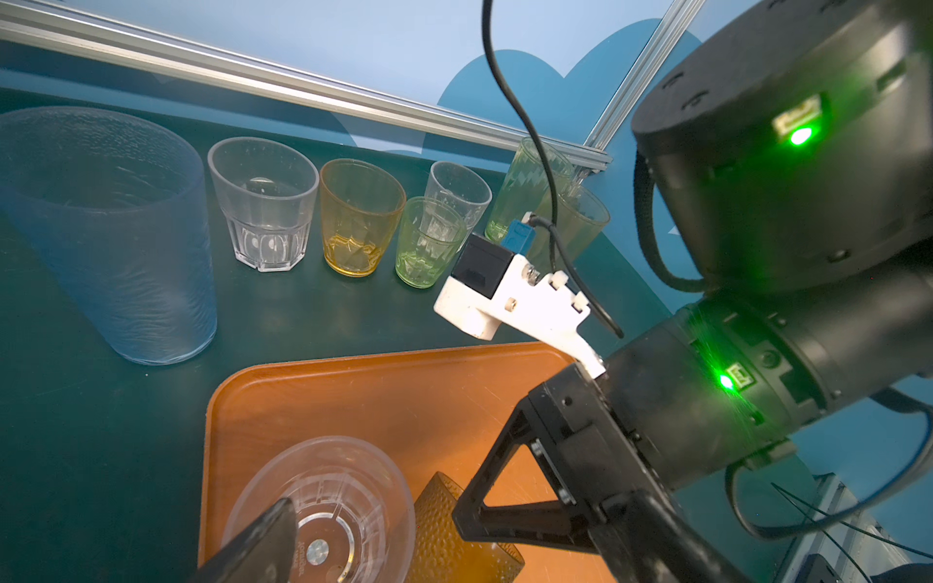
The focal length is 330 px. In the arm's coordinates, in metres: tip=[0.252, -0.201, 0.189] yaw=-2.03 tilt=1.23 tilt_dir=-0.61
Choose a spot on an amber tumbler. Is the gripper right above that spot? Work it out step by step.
Amber tumbler: at (448, 559)
Spot straight below the gripper: (351, 581)
Gap right in the picture ≈ 0.038 m
Gap up in the picture ≈ 0.003 m
Picture right, in the arm's axes = (cos(yaw), sin(yaw)) = (cos(-2.03), sin(-2.03)) = (-0.443, -0.896)
Picture up, in the arm's axes = (-sin(yaw), cos(yaw)) = (0.896, -0.443)
Move = gap right * picture right + gap up * picture up = 0.038 * (-0.443, -0.896) + 0.003 * (0.896, -0.443) = (-0.014, -0.035) m
Target = tip + move = (0.252, -0.201) + (-0.014, -0.035) = (0.238, -0.236) m
Distance to move = sqrt((-0.014)^2 + (-0.035)^2) = 0.038 m
Lined up (within 0.02 m)? 0.038 >= 0.02, so no
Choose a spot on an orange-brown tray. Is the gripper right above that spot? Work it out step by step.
Orange-brown tray: at (429, 403)
Spot straight below the gripper: (351, 581)
Gap right in the picture ≈ 0.044 m
Gap up in the picture ≈ 0.125 m
Picture right, in the arm's axes = (cos(yaw), sin(yaw)) = (cos(-2.03), sin(-2.03)) = (-0.443, -0.896)
Picture up, in the arm's axes = (-sin(yaw), cos(yaw)) = (0.896, -0.443)
Move = gap right * picture right + gap up * picture up = 0.044 * (-0.443, -0.896) + 0.125 * (0.896, -0.443) = (0.093, -0.095) m
Target = tip + move = (0.252, -0.201) + (0.093, -0.095) = (0.345, -0.296) m
Distance to move = sqrt(0.093^2 + (-0.095)^2) = 0.133 m
Lined up (within 0.02 m)? 0.133 >= 0.02, so no
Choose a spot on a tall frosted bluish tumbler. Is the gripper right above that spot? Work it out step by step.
Tall frosted bluish tumbler: at (102, 179)
Spot straight below the gripper: (351, 581)
Gap right in the picture ≈ -0.201 m
Gap up in the picture ≈ 0.166 m
Picture right, in the arm's axes = (cos(yaw), sin(yaw)) = (cos(-2.03), sin(-2.03)) = (-0.443, -0.896)
Picture up, in the arm's axes = (-sin(yaw), cos(yaw)) = (0.896, -0.443)
Move = gap right * picture right + gap up * picture up = -0.201 * (-0.443, -0.896) + 0.166 * (0.896, -0.443) = (0.238, 0.107) m
Target = tip + move = (0.252, -0.201) + (0.238, 0.107) = (0.490, -0.094) m
Distance to move = sqrt(0.238^2 + 0.107^2) = 0.261 m
Lined up (within 0.02 m)? 0.261 >= 0.02, so no
